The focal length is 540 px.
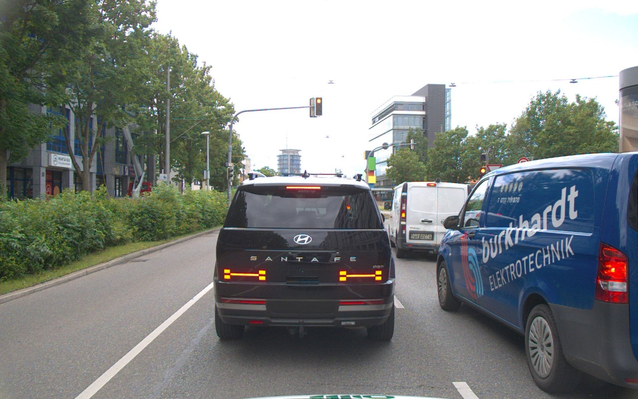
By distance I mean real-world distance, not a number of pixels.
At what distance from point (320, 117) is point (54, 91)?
12.4m

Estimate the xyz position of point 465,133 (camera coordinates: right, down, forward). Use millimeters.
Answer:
(17760, -7562, 67348)

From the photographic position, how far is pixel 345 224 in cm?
494

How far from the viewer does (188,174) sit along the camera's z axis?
163 ft

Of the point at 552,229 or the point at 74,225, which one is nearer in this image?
the point at 552,229

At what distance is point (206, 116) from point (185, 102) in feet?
8.76

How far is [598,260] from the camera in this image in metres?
3.72

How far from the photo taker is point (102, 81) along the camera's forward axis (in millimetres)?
27976

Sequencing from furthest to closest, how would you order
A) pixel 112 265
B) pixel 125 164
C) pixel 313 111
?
pixel 125 164, pixel 313 111, pixel 112 265

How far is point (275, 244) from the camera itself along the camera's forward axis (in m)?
4.95

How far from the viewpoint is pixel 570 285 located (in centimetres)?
404

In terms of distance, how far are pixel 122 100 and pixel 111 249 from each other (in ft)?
50.0

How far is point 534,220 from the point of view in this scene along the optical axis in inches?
192

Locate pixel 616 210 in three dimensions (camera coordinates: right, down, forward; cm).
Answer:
(196, 9, 361)

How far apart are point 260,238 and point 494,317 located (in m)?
2.83

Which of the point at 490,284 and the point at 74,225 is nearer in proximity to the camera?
the point at 490,284

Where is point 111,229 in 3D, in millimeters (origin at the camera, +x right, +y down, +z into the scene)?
(-5846, 876, 14709)

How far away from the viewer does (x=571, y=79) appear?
39.2 metres

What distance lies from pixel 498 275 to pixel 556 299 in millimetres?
1214

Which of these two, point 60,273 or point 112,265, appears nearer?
point 60,273

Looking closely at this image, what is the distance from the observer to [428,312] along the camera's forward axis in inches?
284

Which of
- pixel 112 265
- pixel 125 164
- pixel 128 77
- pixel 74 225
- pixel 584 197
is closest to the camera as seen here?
pixel 584 197

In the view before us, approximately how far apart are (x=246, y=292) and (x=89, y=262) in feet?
29.9
